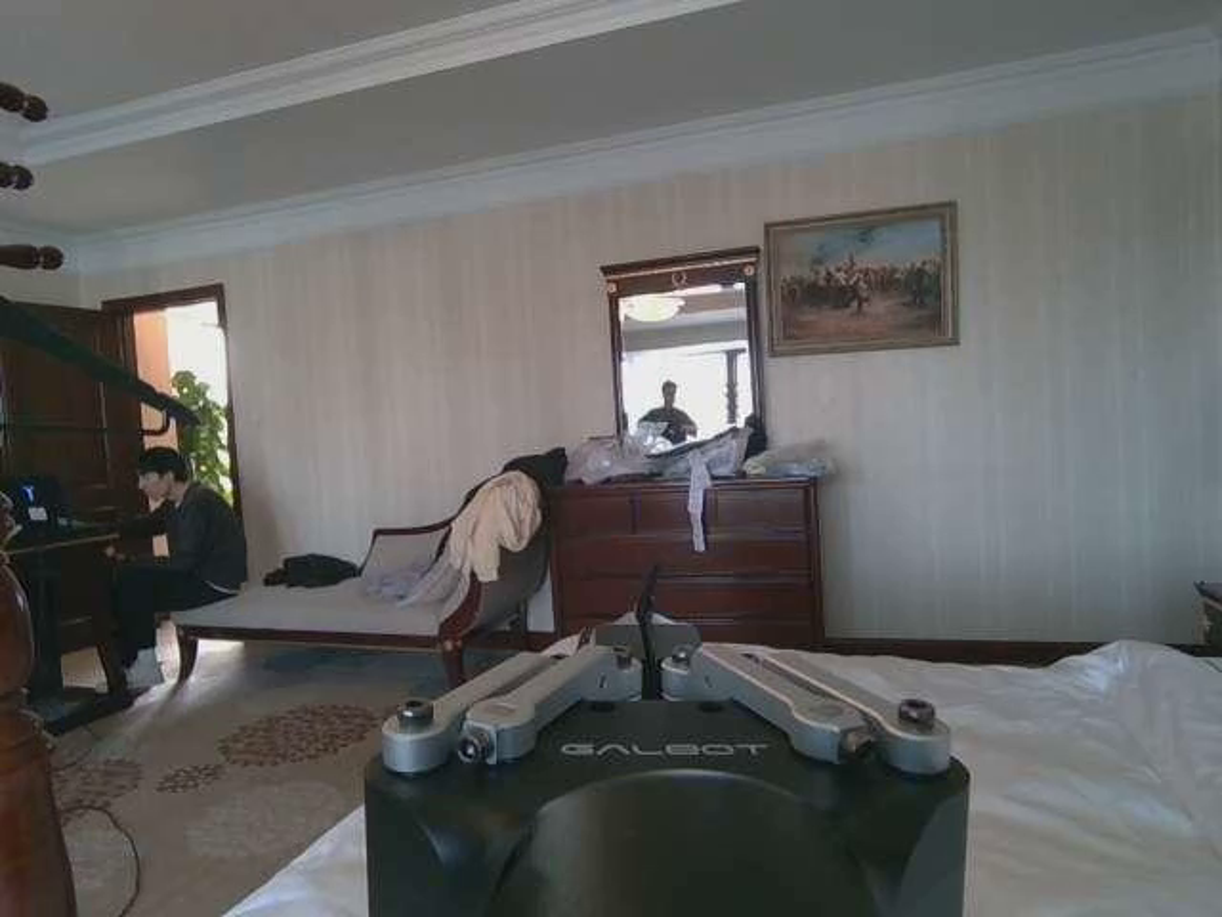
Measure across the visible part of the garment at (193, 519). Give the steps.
True size ≈ 42.1 cm
Edge pixels: (178, 570), (204, 486)
Size in pixels = √((204 − 178)² + (570 − 486)²) = 88 px
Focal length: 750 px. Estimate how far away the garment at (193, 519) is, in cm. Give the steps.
Depth = focal length × true size ÷ size in pixels = 750 × 42.1 ÷ 88 = 358.8 cm
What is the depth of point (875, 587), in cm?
341.3
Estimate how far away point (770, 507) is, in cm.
304.5
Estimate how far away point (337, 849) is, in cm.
91.6
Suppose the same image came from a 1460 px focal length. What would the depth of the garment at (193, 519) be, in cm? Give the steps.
Depth = focal length × true size ÷ size in pixels = 1460 × 42.1 ÷ 88 = 698.5 cm
